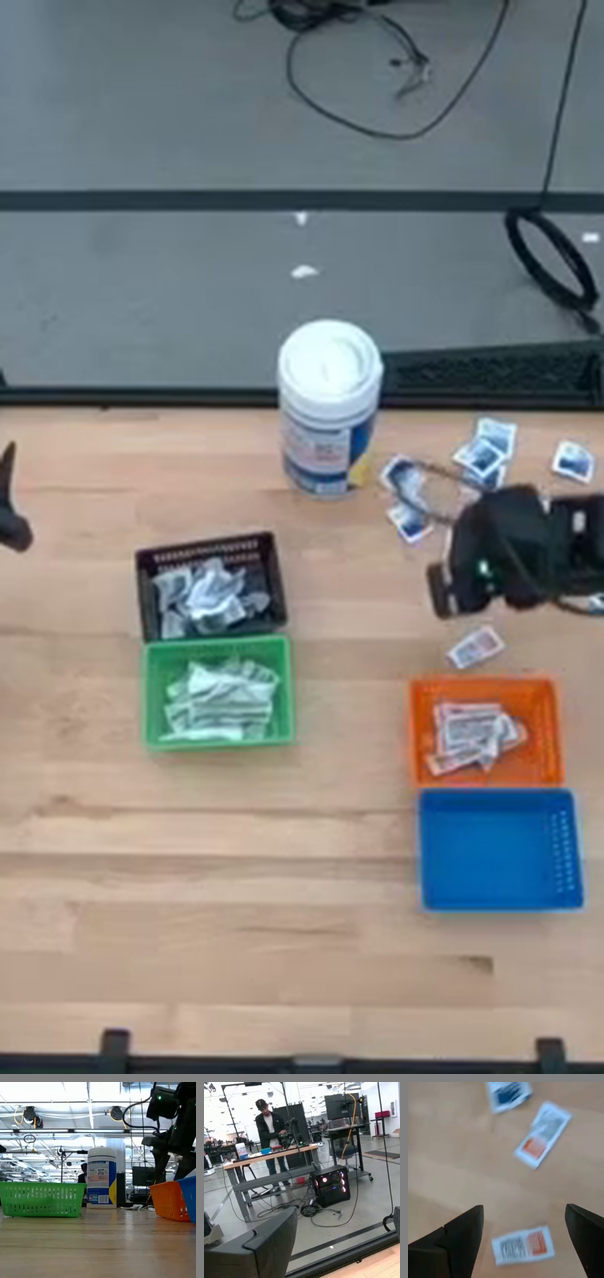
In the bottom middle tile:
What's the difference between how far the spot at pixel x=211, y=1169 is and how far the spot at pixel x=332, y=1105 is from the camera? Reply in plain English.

The offset in depth of the spot at pixel x=211, y=1169 relative to the spot at pixel x=332, y=1105 is 199 cm.

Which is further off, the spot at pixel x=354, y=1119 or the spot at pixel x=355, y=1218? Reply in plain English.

Given the spot at pixel x=354, y=1119 and the spot at pixel x=355, y=1218, the farther one from the lens is the spot at pixel x=354, y=1119.

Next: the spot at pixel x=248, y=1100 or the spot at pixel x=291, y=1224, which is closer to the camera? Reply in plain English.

Of the spot at pixel x=248, y=1100 and the spot at pixel x=291, y=1224, the lower depth value goes to the spot at pixel x=291, y=1224.

